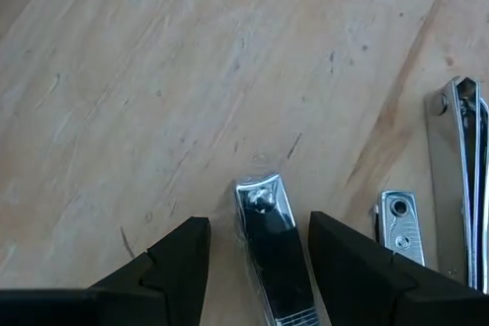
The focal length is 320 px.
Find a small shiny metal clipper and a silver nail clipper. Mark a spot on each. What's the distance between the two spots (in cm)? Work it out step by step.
Small shiny metal clipper: at (457, 110), depth ≈ 9.7 cm
Silver nail clipper: at (269, 232), depth ≈ 9.6 cm
Gap across the image ≈ 6.9 cm
Depth gap = 9.7 − 9.6 = 0.1 cm
Distance = √(gap across the image² + depth gap²) = √(6.9² + 0.1²) = 6.9 cm
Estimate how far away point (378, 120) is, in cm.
10.5
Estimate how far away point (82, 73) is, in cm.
10.6
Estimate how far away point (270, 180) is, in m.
0.099
